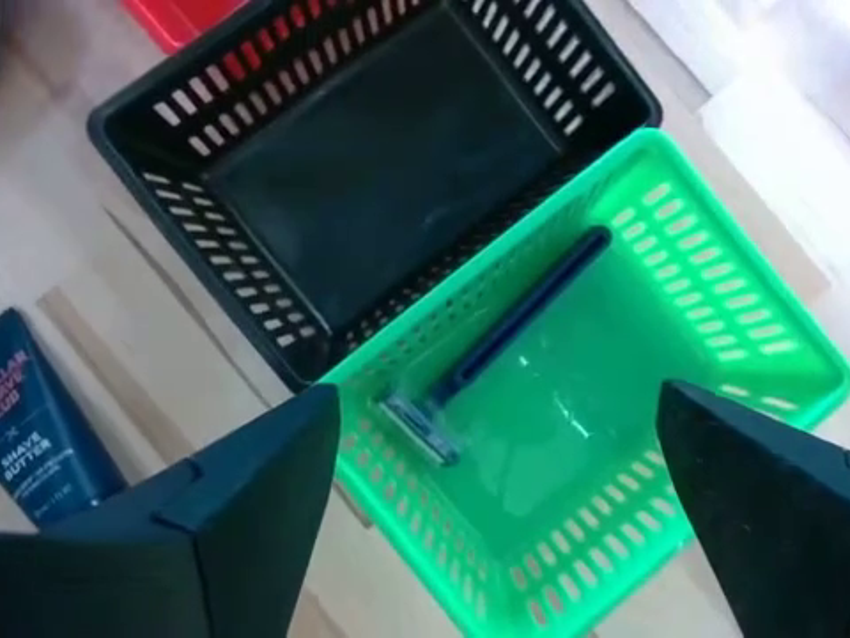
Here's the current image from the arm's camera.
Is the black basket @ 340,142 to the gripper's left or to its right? left
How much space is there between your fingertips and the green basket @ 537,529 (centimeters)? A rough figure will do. 15
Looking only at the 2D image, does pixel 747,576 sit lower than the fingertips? yes
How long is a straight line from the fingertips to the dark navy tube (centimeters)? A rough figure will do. 21
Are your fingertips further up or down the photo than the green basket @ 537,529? up
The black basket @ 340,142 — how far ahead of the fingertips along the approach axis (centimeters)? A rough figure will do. 15
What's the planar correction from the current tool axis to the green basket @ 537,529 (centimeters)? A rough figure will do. right 2 and down 11
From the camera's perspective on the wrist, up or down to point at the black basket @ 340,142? up
